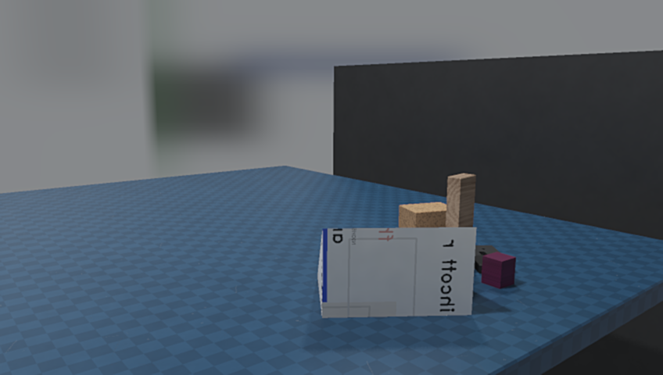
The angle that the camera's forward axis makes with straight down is 80 degrees.
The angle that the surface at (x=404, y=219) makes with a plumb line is 0 degrees.
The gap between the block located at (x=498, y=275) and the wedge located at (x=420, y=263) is 4.2 centimeters.
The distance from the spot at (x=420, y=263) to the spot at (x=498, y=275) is 13.8 centimeters.
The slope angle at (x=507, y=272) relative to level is 90 degrees.
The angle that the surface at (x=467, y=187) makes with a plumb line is 0 degrees.
